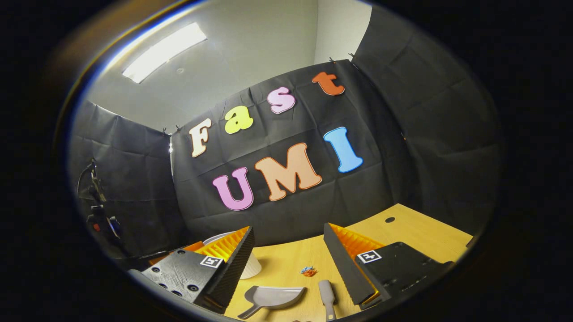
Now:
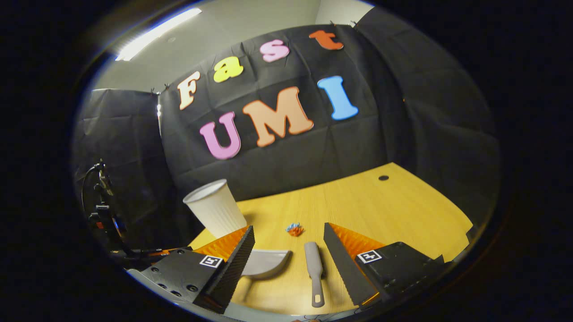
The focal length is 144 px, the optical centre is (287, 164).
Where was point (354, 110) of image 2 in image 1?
[359, 160]
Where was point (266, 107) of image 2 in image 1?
[276, 164]
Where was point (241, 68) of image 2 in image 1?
[251, 120]
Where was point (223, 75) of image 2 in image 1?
[234, 127]
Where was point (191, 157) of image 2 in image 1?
[204, 205]
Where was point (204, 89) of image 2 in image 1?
[216, 139]
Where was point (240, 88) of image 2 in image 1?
[251, 143]
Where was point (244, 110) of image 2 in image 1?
[256, 166]
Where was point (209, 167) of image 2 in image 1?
[223, 216]
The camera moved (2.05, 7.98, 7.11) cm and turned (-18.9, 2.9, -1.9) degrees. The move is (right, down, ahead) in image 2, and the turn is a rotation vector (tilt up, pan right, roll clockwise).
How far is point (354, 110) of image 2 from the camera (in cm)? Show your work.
Match in image 1: (359, 160)
Lens distortion: too large to triangulate
Estimated depth: about 75.8 cm
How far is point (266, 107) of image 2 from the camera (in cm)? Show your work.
Match in image 1: (276, 164)
Lens distortion: too large to triangulate
Estimated depth: about 80.6 cm
